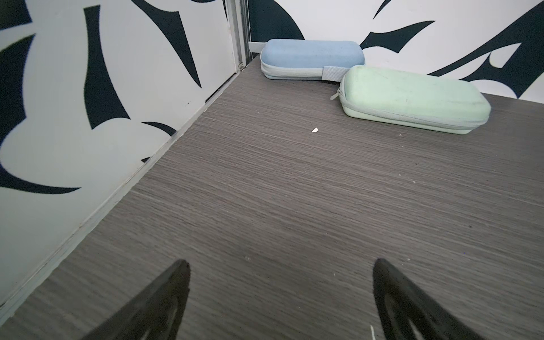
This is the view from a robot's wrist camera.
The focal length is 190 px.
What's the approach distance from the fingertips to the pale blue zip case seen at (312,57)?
11.4 in
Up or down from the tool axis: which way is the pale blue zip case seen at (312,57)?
up
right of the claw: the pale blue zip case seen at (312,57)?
yes
